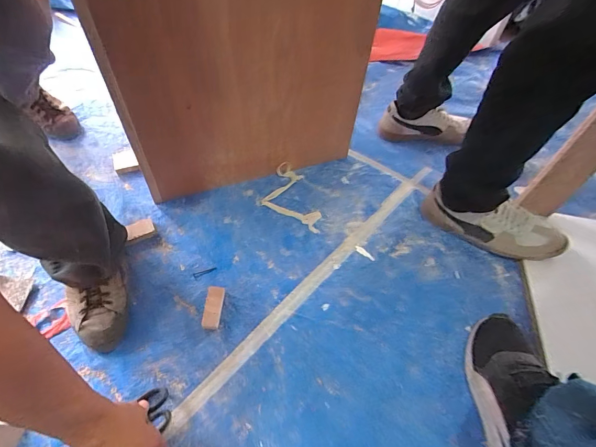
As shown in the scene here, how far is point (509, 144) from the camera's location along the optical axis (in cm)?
61.0

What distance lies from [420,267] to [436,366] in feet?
0.620

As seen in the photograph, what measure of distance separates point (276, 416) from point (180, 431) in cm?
14.8

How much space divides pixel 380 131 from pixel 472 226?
380 millimetres

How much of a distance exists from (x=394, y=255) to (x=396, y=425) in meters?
0.311

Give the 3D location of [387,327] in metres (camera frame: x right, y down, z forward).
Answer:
(0.157, 0.185, 0.639)

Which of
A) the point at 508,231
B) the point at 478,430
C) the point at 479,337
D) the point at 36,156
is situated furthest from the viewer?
the point at 508,231

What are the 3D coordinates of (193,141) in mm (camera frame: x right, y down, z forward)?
(-216, -168, 693)

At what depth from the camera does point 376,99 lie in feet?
3.894

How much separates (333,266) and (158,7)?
0.539 m

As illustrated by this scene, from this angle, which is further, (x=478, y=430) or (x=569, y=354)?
(x=569, y=354)

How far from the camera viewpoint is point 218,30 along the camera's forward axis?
0.547 m

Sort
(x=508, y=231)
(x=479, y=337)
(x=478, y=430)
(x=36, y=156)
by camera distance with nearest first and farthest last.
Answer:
(x=36, y=156) → (x=478, y=430) → (x=479, y=337) → (x=508, y=231)

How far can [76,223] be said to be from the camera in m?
0.451

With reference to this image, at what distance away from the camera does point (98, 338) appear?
0.565 m

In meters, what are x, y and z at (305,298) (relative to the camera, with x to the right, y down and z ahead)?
(0.011, 0.143, 0.669)

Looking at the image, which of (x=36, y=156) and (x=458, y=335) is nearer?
(x=36, y=156)

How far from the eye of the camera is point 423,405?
1.842 ft

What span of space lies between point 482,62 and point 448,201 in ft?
2.223

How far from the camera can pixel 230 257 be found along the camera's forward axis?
70.4cm

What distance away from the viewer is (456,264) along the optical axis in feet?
2.359

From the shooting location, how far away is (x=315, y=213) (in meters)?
0.785

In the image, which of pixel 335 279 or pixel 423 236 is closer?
pixel 335 279
